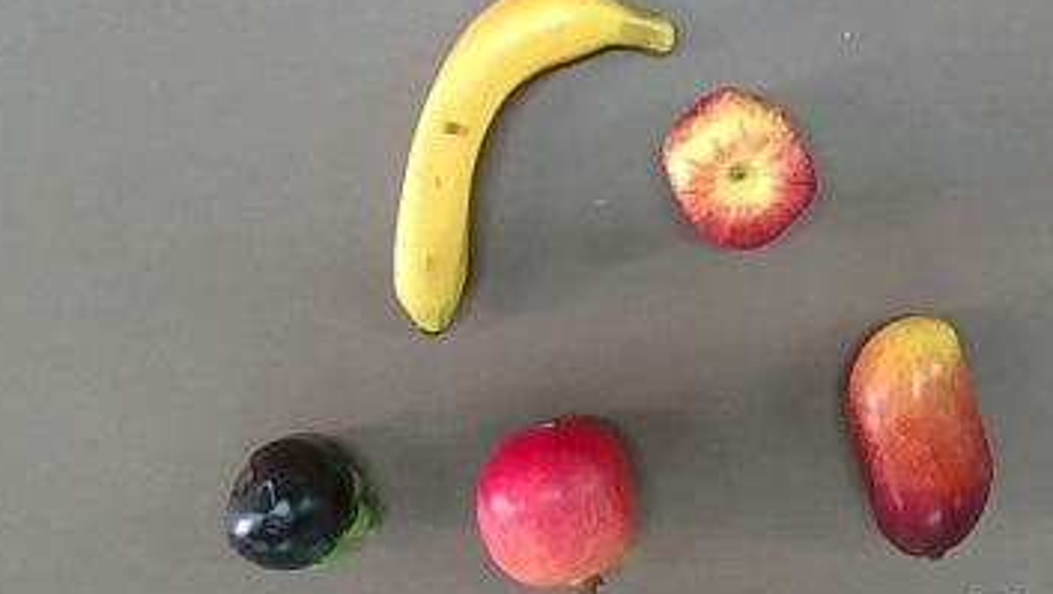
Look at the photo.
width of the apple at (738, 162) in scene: 6.8 centimetres.
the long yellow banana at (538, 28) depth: 52.8 centimetres.
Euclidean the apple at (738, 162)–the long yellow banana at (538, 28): 11.1 centimetres.
